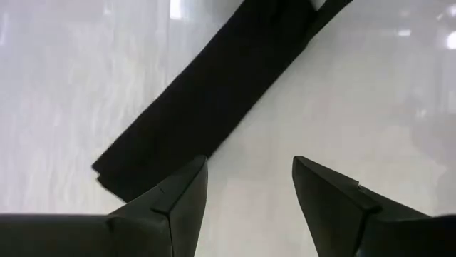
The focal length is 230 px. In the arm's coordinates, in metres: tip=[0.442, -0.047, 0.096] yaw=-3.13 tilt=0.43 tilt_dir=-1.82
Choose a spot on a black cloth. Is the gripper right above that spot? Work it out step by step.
Black cloth: pixel (179, 130)
Going straight down, the gripper lands at: (228, 159)
Offset right in the picture ≈ -0.043 m
Offset up in the picture ≈ 0.024 m
Picture right, in the arm's axes = (cos(yaw), sin(yaw)) = (cos(-3.13), sin(-3.13)) = (-1.000, -0.012)
Picture up, in the arm's axes = (-sin(yaw), cos(yaw)) = (0.012, -1.000)
Move = offset right * picture right + offset up * picture up = -0.043 * (-1.000, -0.012) + 0.024 * (0.012, -1.000) = (0.043, -0.023) m
Goal = tip + move = (0.442, -0.047) + (0.043, -0.023) = (0.485, -0.070) m
Length of the move = sqrt(0.043^2 + (-0.023)^2) = 0.049 m
Lined up (within 0.02 m)? 0.049 >= 0.02, so no
